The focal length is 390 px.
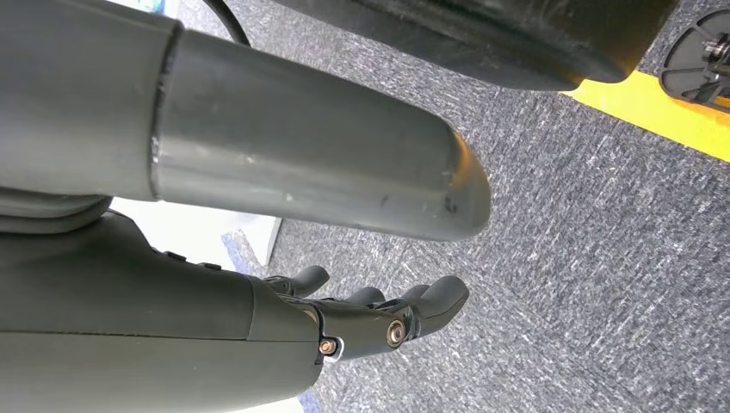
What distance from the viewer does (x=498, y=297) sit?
52.0 cm

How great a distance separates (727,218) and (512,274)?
0.222 m

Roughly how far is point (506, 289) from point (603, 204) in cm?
16.1

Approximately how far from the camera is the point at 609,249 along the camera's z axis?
0.428m

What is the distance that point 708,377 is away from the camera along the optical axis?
0.370m

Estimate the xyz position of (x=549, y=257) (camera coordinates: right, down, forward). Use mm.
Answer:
(228, 64, 474)

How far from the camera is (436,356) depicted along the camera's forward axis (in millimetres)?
592

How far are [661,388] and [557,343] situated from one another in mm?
104

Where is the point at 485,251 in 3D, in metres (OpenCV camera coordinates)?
(0.166, 0.064, 0.533)

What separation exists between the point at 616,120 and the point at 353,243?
1.481 feet

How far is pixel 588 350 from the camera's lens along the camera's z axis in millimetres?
443

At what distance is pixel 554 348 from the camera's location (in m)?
0.469

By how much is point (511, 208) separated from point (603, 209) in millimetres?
107

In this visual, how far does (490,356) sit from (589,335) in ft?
0.444

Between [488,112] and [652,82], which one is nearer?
[652,82]

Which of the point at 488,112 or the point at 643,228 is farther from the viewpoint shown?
the point at 488,112

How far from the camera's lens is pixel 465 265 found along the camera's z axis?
55.4cm

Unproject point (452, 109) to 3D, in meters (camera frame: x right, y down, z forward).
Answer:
(0.130, -0.143, 0.573)

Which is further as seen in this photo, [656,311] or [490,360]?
[490,360]

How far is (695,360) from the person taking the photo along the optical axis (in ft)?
1.234

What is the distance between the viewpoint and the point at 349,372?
73.0 cm
